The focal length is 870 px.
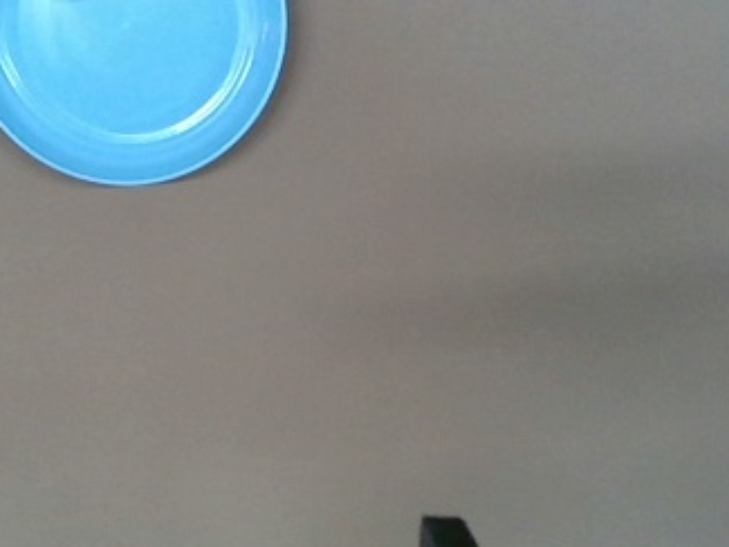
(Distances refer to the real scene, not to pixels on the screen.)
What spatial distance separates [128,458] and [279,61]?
0.301 metres

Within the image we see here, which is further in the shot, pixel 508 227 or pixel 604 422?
pixel 604 422

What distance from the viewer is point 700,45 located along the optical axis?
579mm

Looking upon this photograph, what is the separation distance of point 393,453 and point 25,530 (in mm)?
275

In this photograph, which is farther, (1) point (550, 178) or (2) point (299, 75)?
(1) point (550, 178)

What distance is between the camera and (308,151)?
0.563 meters

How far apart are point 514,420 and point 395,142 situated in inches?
8.64

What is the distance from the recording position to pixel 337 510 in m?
0.648

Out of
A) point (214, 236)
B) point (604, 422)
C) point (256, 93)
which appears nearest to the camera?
point (256, 93)

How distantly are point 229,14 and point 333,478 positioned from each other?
1.096ft

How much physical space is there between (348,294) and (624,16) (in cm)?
25.0

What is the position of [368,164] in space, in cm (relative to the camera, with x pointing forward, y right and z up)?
(57.2, 0.2, 7.1)

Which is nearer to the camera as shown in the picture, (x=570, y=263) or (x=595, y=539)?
(x=570, y=263)

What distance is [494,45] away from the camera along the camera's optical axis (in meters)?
0.560

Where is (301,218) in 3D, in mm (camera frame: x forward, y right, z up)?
(576, -42, 37)

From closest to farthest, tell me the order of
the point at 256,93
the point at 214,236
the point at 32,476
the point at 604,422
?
the point at 256,93
the point at 214,236
the point at 32,476
the point at 604,422

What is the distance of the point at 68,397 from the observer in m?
0.592

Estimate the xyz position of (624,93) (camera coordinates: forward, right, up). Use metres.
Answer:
(0.581, 0.165, 0.117)

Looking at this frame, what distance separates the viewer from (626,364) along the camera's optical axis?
0.642m

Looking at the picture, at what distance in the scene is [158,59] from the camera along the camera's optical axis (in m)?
0.525

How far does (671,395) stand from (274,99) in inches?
13.79

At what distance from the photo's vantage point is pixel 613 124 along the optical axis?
1.926ft

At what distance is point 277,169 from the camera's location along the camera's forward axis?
1.849ft
